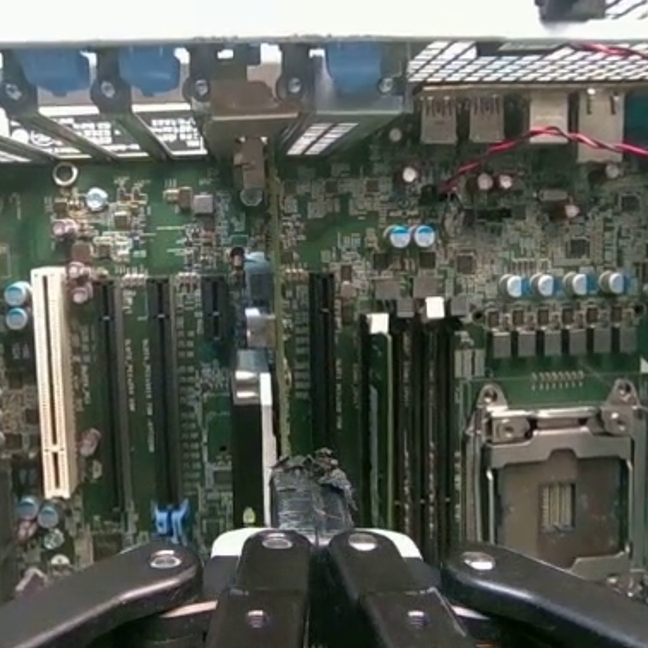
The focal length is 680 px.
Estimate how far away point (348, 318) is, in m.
0.26
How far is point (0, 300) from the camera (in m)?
0.26
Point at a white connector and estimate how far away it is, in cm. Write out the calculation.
Pixel: (48, 282)
Opposite edges: (47, 268), (62, 498)
Size in pixels = sqrt((62 - 47)**2 + (498 - 268)**2) = 230 px
Physical size ~ 8.5 cm
Distance from the camera = focal length * physical size / size in pixels = 680 * 8.5 / 230 = 25.1 cm
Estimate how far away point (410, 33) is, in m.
0.11
